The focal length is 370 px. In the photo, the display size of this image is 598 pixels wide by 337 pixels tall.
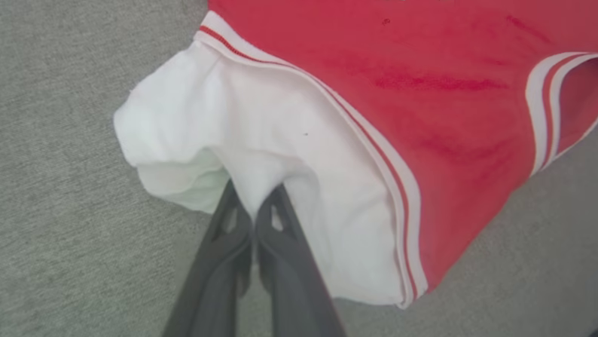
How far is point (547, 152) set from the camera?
7.37 inches

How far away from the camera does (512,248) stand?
0.197 m

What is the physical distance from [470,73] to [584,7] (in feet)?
0.389

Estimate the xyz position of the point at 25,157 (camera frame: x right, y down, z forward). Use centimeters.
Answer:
(-11.7, -0.4, 14.9)

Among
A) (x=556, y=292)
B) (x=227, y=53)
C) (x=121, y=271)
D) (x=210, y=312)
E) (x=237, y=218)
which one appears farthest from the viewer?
(x=556, y=292)

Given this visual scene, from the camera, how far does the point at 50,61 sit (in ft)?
0.537

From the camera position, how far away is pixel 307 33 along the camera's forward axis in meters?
0.192

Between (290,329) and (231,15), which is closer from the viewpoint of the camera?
(290,329)

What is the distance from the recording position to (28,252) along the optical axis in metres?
0.140

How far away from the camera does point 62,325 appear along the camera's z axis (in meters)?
0.137

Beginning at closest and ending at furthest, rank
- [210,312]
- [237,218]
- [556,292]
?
1. [210,312]
2. [237,218]
3. [556,292]

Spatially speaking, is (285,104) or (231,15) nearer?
(285,104)

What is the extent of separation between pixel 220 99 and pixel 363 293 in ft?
0.337

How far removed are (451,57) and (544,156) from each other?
6.9 cm

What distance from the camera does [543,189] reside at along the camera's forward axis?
20.9 cm

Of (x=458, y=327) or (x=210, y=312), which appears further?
(x=458, y=327)

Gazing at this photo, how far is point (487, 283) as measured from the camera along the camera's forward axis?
19.0 cm

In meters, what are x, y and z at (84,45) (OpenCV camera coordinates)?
(-0.104, -0.060, 0.169)

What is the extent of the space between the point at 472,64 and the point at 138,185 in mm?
186

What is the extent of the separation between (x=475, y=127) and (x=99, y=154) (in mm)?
176

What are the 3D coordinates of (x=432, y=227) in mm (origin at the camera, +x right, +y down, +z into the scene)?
(60, 26, 170)

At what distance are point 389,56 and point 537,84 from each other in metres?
0.080

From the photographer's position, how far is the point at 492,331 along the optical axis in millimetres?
187
